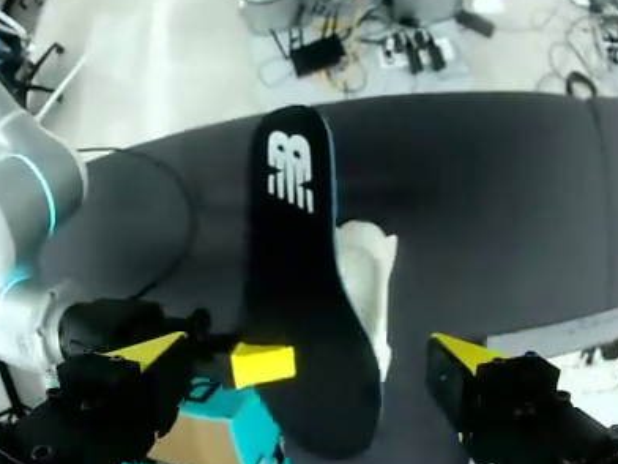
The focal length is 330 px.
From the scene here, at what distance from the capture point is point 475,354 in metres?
0.078

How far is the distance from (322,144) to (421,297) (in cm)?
32.4

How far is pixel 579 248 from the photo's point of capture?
0.398m

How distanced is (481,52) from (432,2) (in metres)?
0.334

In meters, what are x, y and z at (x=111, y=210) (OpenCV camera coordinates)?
(-0.376, -0.036, 0.553)

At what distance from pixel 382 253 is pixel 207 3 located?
5.083 feet

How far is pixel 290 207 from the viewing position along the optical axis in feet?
0.690

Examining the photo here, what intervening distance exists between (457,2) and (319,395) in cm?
124.9

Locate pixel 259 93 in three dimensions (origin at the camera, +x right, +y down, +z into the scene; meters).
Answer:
(-0.193, -0.532, 1.201)

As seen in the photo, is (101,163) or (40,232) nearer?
(40,232)

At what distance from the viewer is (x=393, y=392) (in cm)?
46.9

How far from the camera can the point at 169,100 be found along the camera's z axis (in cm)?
133.1

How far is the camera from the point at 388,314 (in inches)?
18.28

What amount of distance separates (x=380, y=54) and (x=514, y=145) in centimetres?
81.3

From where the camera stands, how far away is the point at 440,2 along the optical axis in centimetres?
88.3

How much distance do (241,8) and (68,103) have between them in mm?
1311

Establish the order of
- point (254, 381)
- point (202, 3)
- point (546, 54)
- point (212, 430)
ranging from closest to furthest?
point (254, 381)
point (212, 430)
point (546, 54)
point (202, 3)

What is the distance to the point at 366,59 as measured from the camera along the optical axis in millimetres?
1067

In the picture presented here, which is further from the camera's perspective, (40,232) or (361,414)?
(40,232)

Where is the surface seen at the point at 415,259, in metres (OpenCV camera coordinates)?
(0.150, 0.040, 0.453)

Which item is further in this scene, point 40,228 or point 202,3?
point 202,3

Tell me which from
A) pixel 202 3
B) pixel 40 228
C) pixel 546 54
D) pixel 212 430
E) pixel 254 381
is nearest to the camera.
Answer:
pixel 254 381

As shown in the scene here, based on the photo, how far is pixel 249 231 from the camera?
216mm
